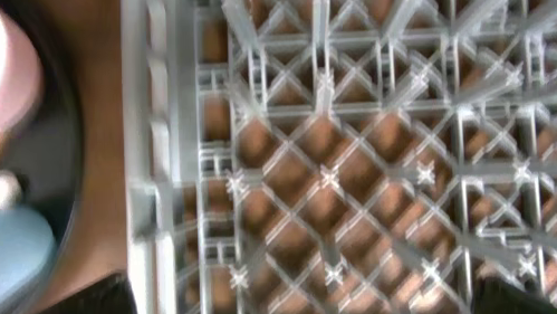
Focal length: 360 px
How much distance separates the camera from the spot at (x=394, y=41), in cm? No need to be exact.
27 cm
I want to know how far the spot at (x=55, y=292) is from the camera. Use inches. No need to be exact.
12 in
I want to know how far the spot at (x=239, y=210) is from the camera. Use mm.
288 mm
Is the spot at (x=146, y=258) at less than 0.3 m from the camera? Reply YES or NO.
YES
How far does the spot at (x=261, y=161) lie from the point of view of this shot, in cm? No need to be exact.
29 cm
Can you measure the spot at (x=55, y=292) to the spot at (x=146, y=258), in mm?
163 mm
